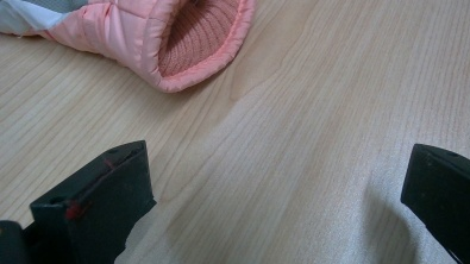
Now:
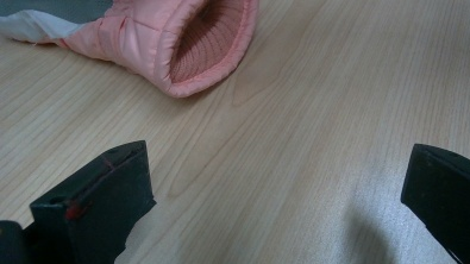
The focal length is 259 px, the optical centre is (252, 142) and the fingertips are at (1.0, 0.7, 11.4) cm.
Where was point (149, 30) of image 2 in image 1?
[134, 18]
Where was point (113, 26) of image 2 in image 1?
[97, 15]
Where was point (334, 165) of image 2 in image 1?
[342, 165]
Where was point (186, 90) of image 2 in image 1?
[178, 85]
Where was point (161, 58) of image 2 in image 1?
[148, 50]
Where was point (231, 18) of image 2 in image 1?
[227, 3]
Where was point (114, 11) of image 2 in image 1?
out of view
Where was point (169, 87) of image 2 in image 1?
[159, 81]
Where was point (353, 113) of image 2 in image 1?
[363, 106]
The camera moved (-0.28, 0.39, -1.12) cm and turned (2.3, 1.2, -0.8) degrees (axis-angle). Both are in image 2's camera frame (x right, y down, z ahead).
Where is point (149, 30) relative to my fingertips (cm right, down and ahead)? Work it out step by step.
Match in image 1: (134, 18)
Lens distortion: small
With the camera's turn undone = (134, 18) rotated by (-2.3, -1.2, 0.8) degrees = (131, 28)
Shift in x = 131 − 149 = -18 px
Pixels from centre = 131 − 252 = -121 px
Depth = (focal length × move right − pixels from centre × move ahead) / shift = (259 × (-0.28) − (-121) × (-1.12)) / (-18) = (-72.52 − 135.52) / (-18) = -208.04 / (-18) = 11.6 cm
Right of the camera = (x − centre x) × depth / focal length = (149 − 252) × 11.6 / 259 = -4.6 cm
Down from the camera = (y − centre y) × depth / focal length = (30 − 142) × 11.6 / 259 = -5.0 cm
From the fingertips = (right, down, depth) − fingertips = (-4.6, -5.0, 11.6) − (1.0, 0.7, 11.4) = (-5.6, -5.7, 0.2) cm
Would the fingertips close on that exact spot? no
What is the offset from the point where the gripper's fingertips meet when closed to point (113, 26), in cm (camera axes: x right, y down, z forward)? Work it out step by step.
Match in image 1: (97, 15)
Lens distortion: small
With the camera's turn undone = (97, 15) rotated by (-2.3, -1.2, 0.8) degrees = (94, 24)
Shift in x = 94 − 113 = -19 px
Pixels from centre = 94 − 252 = -158 px
Depth = (focal length × move right − pixels from centre × move ahead) / shift = (259 × (-0.28) − (-158) × (-1.12)) / (-19) = (-72.52 − 176.96) / (-19) = -249.48 / (-19) = 13.1 cm
Right of the camera = (x − centre x) × depth / focal length = (113 − 252) × 13.1 / 259 = -7.0 cm
Down from the camera = (y − centre y) × depth / focal length = (26 − 142) × 13.1 / 259 = -5.9 cm
From the fingertips = (right, down, depth) − fingertips = (-7.0, -5.9, 13.1) − (1.0, 0.7, 11.4) = (-8.0, -6.6, 1.7) cm
Would the fingertips close on that exact spot? no
